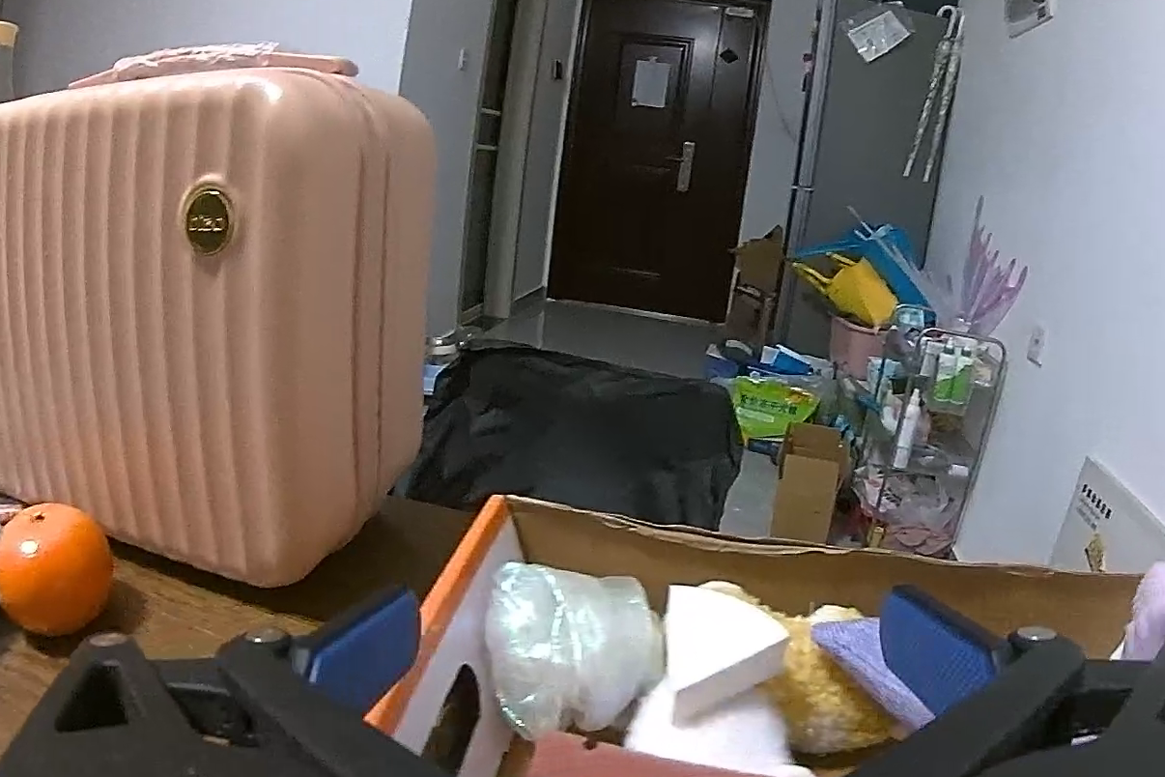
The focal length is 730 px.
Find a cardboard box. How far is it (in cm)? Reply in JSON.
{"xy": [813, 455], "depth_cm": 196.8}
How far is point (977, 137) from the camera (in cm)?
211.5
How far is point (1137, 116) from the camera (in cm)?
109.9
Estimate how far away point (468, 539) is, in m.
0.254
